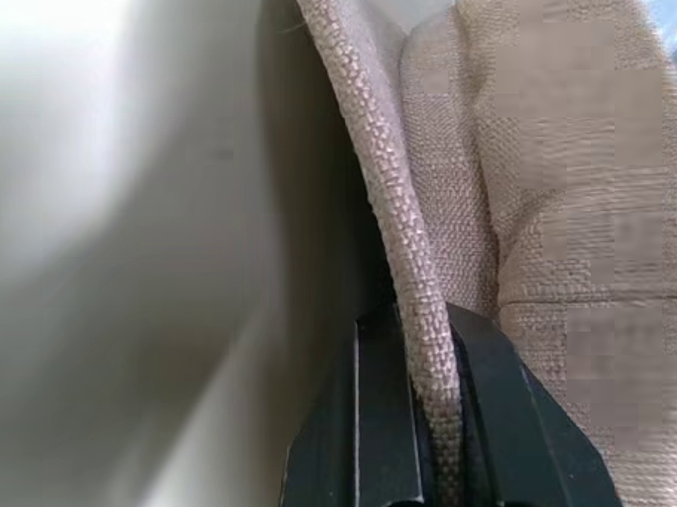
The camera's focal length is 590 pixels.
(1) What depth would a depth sensor at the camera report for pixel (484,85)? In mm, please.
Solution: approximately 127 mm
(2) Does pixel (95,107) appear closer to the camera than the spot @ (569,182) in this picture? Yes or no?
Solution: yes
(3) Could you tell me how far apart the spot @ (569,182) and pixel (95,107) really are? In mm, please.
Solution: approximately 82 mm
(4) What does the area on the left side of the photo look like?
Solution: It is a smooth, blurry, pale grey surface with soft light and shadows.
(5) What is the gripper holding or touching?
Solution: a folded edge of tan woven fabric
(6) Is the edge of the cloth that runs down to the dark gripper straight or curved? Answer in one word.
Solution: Curved
